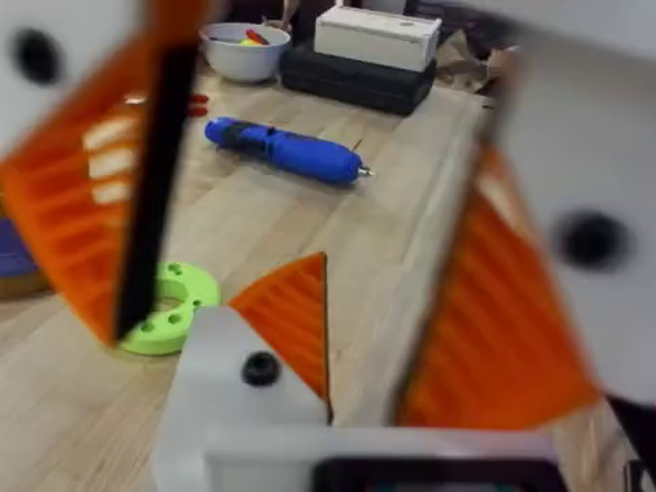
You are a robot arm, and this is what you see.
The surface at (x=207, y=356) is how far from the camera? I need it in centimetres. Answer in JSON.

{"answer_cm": 13.3}

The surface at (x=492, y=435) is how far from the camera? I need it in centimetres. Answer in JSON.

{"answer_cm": 12.7}

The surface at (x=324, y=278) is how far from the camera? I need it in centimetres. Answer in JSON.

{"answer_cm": 17.0}

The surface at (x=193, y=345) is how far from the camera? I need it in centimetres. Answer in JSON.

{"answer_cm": 13.5}

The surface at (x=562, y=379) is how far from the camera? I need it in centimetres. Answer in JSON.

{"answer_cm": 10.8}

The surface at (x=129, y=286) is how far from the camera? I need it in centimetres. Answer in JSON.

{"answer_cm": 13.6}

